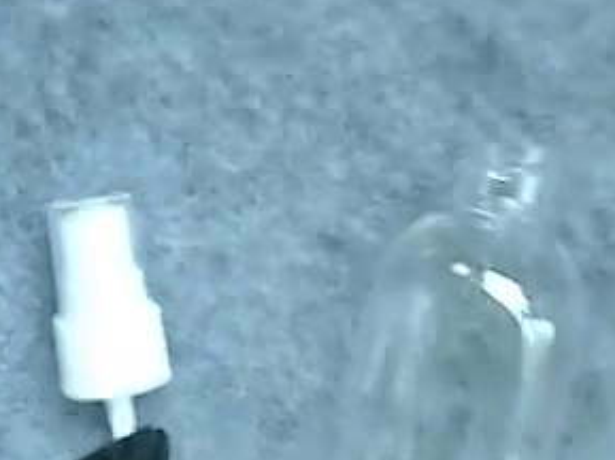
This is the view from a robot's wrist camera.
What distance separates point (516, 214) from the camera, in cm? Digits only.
20.3

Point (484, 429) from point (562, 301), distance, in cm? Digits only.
3.3

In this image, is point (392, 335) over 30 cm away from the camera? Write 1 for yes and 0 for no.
0

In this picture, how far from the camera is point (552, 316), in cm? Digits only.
20.8

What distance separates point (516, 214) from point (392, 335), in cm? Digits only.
3.6

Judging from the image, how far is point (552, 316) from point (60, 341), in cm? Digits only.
10.4

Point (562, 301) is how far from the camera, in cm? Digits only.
20.7

